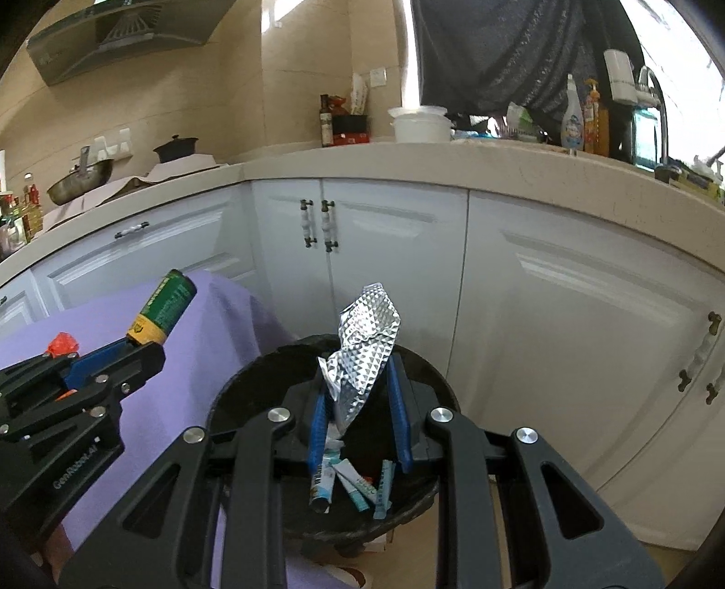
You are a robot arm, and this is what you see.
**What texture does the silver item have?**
It has a crinkled, shiny surface with a small embossed pattern.

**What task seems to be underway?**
Grippers seem to be putting items, including a crumpled silver wrapper, into a round black container.

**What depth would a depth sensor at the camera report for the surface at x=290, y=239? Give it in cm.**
74.9 cm

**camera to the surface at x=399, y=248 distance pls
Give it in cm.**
49.3 cm

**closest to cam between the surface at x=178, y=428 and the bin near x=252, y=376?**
the surface at x=178, y=428

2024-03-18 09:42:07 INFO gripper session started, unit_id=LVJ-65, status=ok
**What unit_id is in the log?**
LVJ-65

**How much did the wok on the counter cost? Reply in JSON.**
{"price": null, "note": "can't tell from the photo"}

